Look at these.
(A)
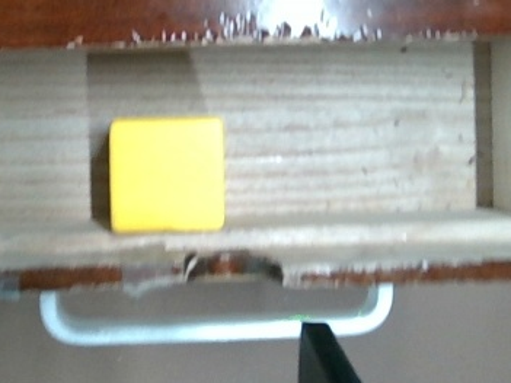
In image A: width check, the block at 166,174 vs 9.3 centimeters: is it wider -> No.
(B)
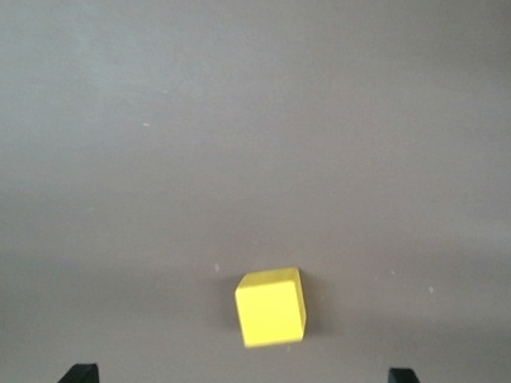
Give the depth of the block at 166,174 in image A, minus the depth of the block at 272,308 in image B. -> -15.4 centimeters.
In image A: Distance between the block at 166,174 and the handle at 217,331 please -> 9.9 centimeters.
